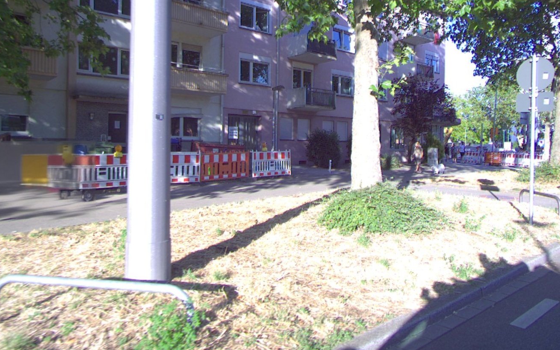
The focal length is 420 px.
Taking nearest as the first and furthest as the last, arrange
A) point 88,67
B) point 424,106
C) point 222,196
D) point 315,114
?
1. point 222,196
2. point 88,67
3. point 315,114
4. point 424,106

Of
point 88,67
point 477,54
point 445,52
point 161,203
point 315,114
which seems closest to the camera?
point 161,203

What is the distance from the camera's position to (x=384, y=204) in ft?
20.7

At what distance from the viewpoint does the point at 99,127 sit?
16.7m

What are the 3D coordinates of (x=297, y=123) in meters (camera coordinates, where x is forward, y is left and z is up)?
(24.23, -0.99, 2.86)

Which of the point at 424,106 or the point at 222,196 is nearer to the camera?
the point at 222,196

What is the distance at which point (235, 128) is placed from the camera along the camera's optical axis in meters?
21.7

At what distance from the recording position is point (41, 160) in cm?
1023

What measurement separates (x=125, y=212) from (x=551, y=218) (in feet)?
26.8

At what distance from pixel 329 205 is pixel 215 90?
13.1 m

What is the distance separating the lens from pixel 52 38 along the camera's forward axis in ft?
29.3

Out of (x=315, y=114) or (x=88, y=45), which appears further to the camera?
(x=315, y=114)

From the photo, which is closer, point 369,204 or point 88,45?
point 369,204

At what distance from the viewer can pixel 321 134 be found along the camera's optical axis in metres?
22.6

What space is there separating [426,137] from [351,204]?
2444cm

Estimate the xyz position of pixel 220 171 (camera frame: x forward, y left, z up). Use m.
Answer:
(16.94, 2.41, 0.13)

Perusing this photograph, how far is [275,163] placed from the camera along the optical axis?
22.9 m

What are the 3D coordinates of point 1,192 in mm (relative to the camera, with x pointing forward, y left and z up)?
(9628, 6489, -389)

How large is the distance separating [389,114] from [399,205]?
81.5 ft

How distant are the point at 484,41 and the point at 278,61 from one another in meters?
10.3

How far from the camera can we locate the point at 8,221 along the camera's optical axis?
766 centimetres

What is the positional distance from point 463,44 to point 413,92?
23.3ft

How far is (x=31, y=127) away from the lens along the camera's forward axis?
15253 mm
